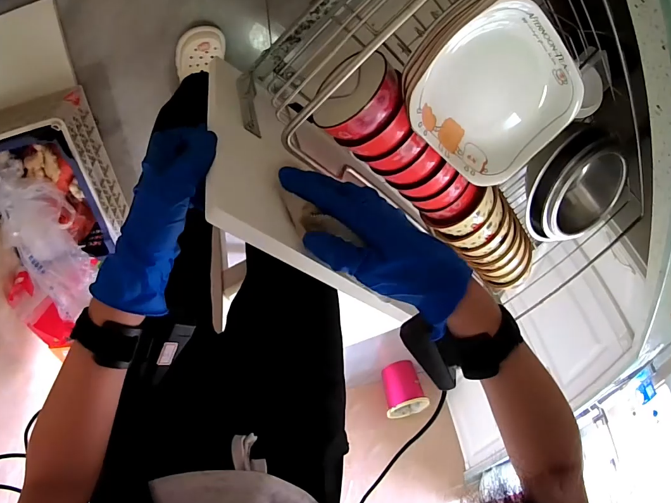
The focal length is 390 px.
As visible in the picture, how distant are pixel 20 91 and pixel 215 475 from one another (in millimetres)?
921

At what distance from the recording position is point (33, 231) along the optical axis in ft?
2.296

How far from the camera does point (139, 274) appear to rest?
9.50 inches

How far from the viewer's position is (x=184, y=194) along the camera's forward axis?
0.250 m

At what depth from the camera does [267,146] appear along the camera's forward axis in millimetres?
352

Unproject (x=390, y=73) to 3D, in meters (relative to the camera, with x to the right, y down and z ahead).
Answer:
(0.065, -0.183, 0.377)

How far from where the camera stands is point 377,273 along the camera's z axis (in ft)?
0.868

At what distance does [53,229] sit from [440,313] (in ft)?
2.859

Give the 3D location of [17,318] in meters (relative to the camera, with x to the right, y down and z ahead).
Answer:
(-0.807, 0.189, 0.751)

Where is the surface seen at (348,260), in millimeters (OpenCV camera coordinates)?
(9, 6, 270)

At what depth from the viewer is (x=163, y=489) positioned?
0.280 metres

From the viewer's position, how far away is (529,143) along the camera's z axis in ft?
1.323

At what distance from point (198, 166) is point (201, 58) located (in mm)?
604

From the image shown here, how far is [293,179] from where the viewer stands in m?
0.309

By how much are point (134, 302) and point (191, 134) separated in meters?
0.146

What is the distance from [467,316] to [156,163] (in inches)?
9.88

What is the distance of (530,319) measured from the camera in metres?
1.486
